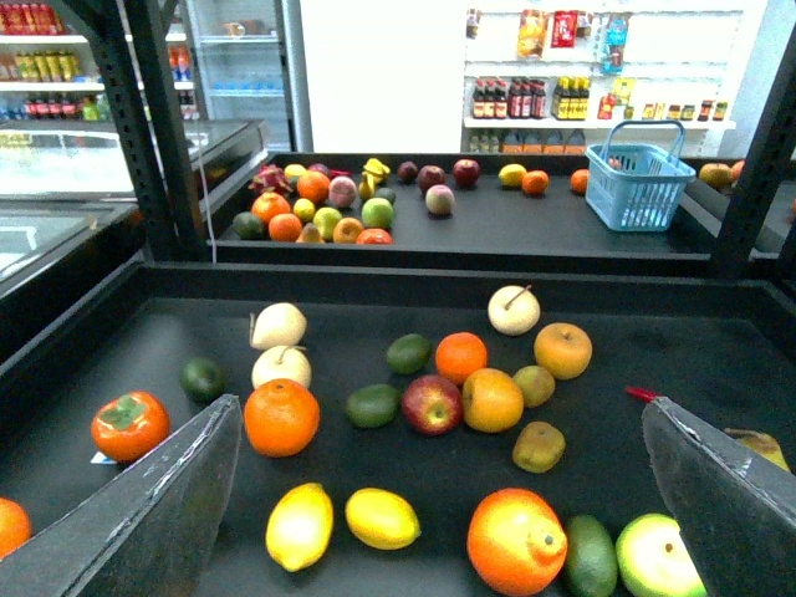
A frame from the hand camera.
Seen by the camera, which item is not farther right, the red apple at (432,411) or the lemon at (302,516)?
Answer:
the lemon
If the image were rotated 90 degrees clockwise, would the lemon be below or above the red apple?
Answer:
above
